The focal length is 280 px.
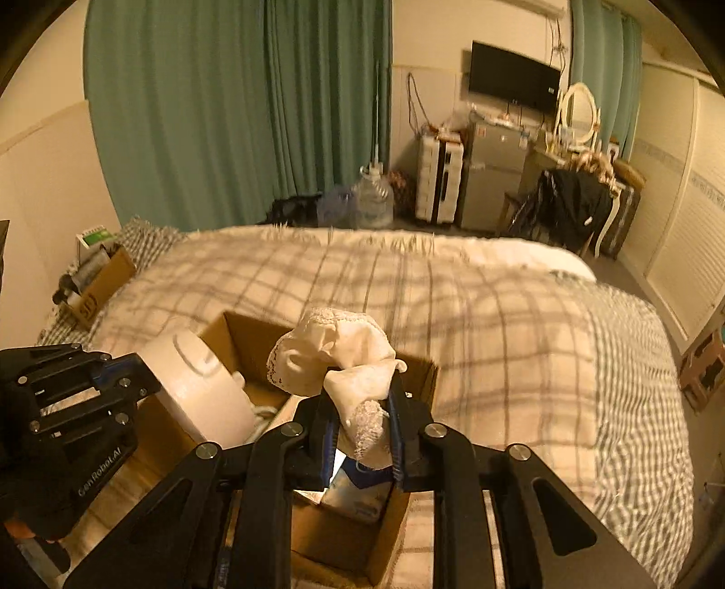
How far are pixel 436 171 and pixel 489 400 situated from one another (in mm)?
1678

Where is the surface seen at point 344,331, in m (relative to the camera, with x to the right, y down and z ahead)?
(-0.007, 0.011, 0.108)

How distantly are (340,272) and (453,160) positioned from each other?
149.7cm

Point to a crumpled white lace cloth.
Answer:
(335, 354)

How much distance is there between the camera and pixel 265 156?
6.005 feet

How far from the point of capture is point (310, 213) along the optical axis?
2.017 meters

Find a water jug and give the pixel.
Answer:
(374, 200)

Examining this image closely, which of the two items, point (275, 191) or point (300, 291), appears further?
point (275, 191)

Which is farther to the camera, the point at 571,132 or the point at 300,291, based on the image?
the point at 571,132

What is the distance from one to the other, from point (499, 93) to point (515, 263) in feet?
5.845

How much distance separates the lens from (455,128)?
1666 mm

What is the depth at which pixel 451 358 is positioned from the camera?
0.990ft

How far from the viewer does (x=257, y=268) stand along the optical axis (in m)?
0.426

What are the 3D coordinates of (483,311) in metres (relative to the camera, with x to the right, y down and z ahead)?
(0.149, 0.010, 0.321)

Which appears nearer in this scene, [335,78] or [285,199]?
[335,78]

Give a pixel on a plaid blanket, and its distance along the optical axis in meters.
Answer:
(476,308), 0.329 meters

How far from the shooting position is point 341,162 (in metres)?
2.028

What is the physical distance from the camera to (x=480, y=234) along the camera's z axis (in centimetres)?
183.6

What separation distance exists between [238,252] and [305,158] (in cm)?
192.5

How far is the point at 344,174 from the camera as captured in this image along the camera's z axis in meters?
2.086
